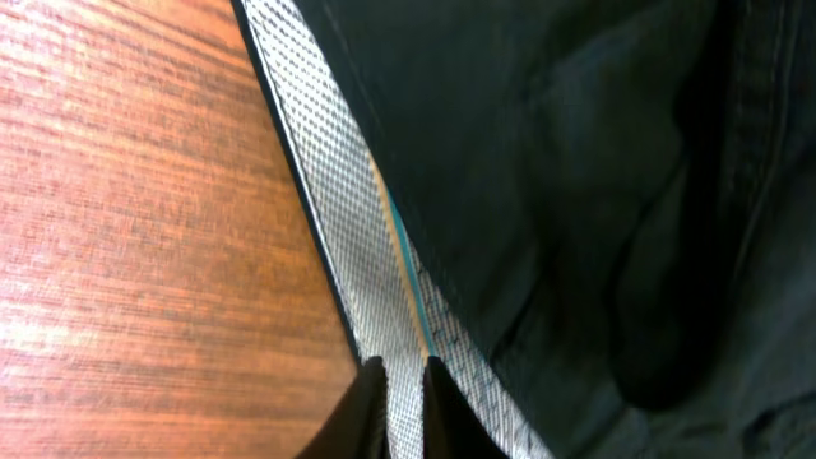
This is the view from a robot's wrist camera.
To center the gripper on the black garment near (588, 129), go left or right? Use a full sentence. Measured against the claw, the black garment near (588, 129) lies right.
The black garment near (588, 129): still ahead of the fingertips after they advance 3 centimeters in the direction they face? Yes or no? yes
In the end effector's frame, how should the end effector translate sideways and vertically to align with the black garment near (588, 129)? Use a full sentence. The alignment correction needed for the black garment near (588, 129) in the tool frame is 5.5 centimeters to the right and 4.5 centimeters up.
